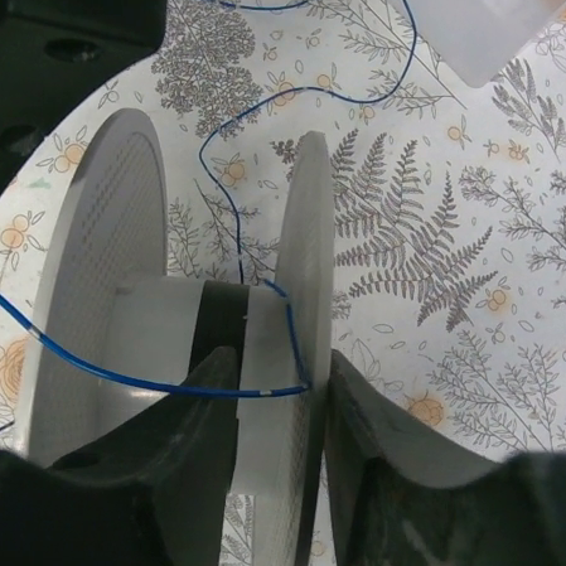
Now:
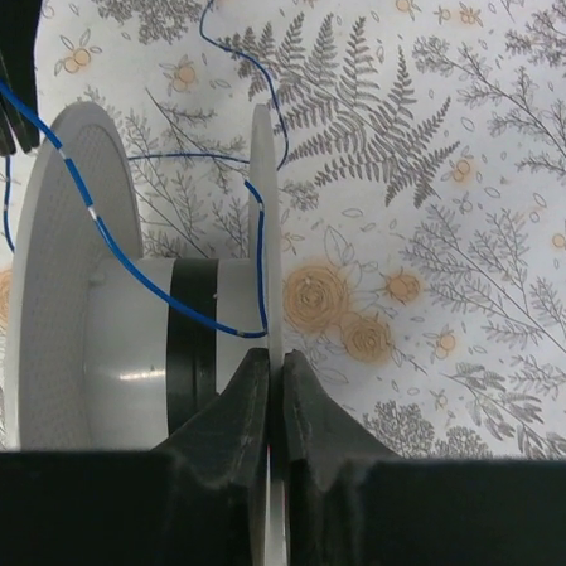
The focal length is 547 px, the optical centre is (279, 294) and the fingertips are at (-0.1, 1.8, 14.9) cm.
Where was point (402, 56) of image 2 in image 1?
[449, 181]
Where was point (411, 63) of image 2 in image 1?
[457, 189]
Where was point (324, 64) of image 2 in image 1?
[372, 179]
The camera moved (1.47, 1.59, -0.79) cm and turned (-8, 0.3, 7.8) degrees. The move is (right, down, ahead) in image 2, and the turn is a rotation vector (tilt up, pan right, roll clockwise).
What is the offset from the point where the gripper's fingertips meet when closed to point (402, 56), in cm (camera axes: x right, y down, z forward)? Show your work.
Same point in image 1: (449, 181)
Lens distortion: small
Without the rotation = (449, 181) rotated by (8, -0.3, -7.8) degrees = (430, 76)
Disparity in x = 430 − 402 = 28 px
Pixels from centre = 430 − 279 = 151 px
Depth = (focal length × move right − pixels from centre × move ahead) / disparity = (547 × 1.47 − 151 × (-0.79)) / 28 = (804.09 − (-119.29)) / 28 = 923.38 / 28 = 33.0 cm
Right of the camera ≈ 7.5 cm
Down from the camera ≈ -14.5 cm
Offset = (right, down, depth) − fingertips = (7.5, -14.5, 33.0) − (-0.1, 1.8, 14.9) = (7.6, -16.3, 18.1) cm
Between the fingers? no
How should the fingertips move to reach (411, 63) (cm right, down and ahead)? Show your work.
Same point in image 1: (457, 189)
Lens distortion: small
Without the rotation = (457, 189) rotated by (8, -0.3, -7.8) degrees = (439, 83)
Disparity in x = 439 − 411 = 28 px
Pixels from centre = 439 − 279 = 160 px
Depth = (focal length × move right − pixels from centre × move ahead) / disparity = (547 × 1.47 − 160 × (-0.79)) / 28 = (804.09 − (-126.4)) / 28 = 930.49 / 28 = 33.2 cm
Right of the camera = (x − centre x) × depth / focal length = (411 − 279) × 33.2 / 547 = 8.0 cm
Down from the camera = (y − centre y) × depth / focal length = (63 − 294) × 33.2 / 547 = -14.0 cm
Offset = (right, down, depth) − fingertips = (8.0, -14.0, 33.2) − (-0.1, 1.8, 14.9) = (8.1, -15.8, 18.3) cm
Between the fingers? no
